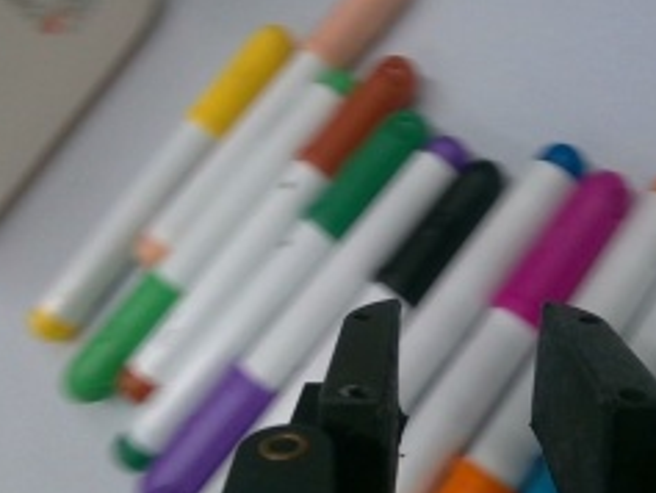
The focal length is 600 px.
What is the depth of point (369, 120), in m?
0.193
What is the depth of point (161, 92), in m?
0.248
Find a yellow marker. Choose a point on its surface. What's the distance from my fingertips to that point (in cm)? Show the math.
Where the fingertips would meet: at (456, 340), depth ~ 11.2 cm
Yellow marker: at (101, 261), depth ~ 20.8 cm
Forward = object depth - fingertip depth = 20.8 - 11.2 = 9.6 cm
Right of the fingertips ~ -11.6 cm
Down from the fingertips ~ -2.1 cm
Total distance = sqrt(forward**2 + right**2 + down**2) = sqrt(9.6**2 + (-11.6)**2 + (-2.1)**2) = 15.2 cm
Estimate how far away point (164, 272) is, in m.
0.196
